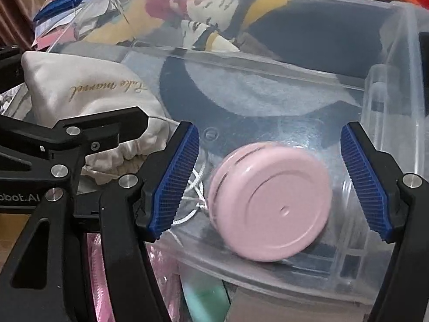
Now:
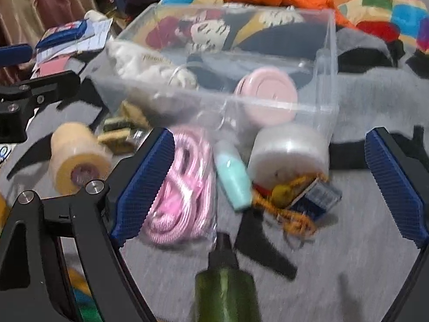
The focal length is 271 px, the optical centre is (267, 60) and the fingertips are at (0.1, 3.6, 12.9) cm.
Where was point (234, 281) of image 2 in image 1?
out of view
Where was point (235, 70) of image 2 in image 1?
[232, 92]
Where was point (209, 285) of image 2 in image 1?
out of view
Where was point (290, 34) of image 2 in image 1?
[327, 23]
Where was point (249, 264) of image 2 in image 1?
out of view
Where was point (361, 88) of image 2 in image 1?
out of view
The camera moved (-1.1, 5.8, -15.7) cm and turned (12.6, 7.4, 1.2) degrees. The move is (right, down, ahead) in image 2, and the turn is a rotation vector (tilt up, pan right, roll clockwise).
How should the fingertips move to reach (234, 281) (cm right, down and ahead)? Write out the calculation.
Match in image 1: out of view, so can't triangulate
Depth by eye ≈ 12.8 cm
Right of the camera ≈ -2.1 cm
Down from the camera ≈ 14.0 cm
From the fingertips = (right, down, depth) - fingertips = (-2.1, 14.0, 12.8) - (0.1, 3.6, 12.9) = (-2.2, 10.4, -0.1) cm
Between the fingers? no
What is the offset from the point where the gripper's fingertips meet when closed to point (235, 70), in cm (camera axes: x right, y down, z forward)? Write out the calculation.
Match in image 1: (232, 92)
Lens distortion: small
With the camera's turn undone = (232, 92) rotated by (-12.6, -7.4, -1.2) degrees = (194, 158)
Parallax in y = 158 - 70 = 88 px
Pixels from centre = 158 - 60 = 98 px
Depth = (focal length · move down - pixels from centre · move ahead) / parallax = (271 · 5.8 - 98 · (-15.7)) / 88 = (1571.8 - (-1538.6)) / 88 = 3110.4 / 88 = 35.3 cm
Right of the camera = (x - centre x) · depth / focal length = (235 - 267) · 35.3 / 271 = -4.2 cm
Down from the camera = (y - centre y) · depth / focal length = (70 - 60) · 35.3 / 271 = 1.3 cm
From the fingertips = (right, down, depth) - fingertips = (-4.2, 1.3, 35.3) - (0.1, 3.6, 12.9) = (-4.3, -2.3, 22.4) cm
Between the fingers? no
